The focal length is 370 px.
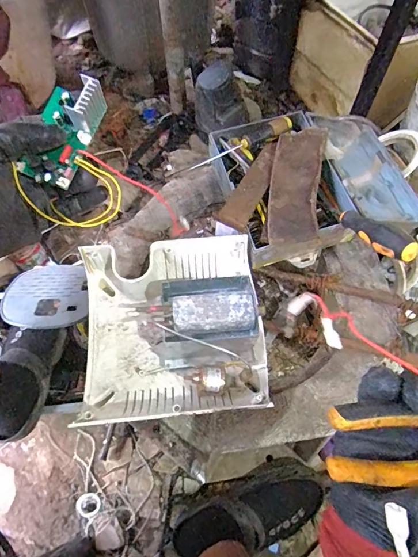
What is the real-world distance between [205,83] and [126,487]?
0.94 meters

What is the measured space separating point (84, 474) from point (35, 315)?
333 millimetres

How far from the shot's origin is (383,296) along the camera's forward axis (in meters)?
0.48

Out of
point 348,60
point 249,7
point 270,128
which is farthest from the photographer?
point 249,7

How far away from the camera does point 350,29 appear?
2.863ft

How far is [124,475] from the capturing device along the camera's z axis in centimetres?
74.1

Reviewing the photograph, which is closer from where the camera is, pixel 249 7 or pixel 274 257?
pixel 274 257

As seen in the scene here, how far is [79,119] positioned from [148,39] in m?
1.00

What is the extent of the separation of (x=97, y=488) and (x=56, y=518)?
8.7 centimetres

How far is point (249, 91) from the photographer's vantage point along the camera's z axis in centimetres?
119.9

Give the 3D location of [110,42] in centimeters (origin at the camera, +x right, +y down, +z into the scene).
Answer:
(-32.8, -78.3, 123.3)

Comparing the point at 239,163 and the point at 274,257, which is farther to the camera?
the point at 239,163

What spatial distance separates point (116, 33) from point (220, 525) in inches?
54.68

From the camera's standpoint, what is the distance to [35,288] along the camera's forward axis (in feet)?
2.45

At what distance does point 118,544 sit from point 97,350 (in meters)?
0.45

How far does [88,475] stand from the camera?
74.1 cm

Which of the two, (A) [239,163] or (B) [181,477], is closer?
(A) [239,163]

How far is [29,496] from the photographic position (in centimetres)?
71.5

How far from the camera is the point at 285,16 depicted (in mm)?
1010

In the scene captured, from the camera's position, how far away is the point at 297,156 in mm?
520

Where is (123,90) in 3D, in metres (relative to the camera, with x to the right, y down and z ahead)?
(-0.275, -0.604, 1.192)

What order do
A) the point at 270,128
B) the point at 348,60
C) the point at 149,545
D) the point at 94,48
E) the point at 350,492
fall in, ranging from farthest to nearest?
1. the point at 94,48
2. the point at 348,60
3. the point at 149,545
4. the point at 270,128
5. the point at 350,492

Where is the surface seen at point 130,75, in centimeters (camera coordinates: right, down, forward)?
(-25.4, -65.5, 119.8)
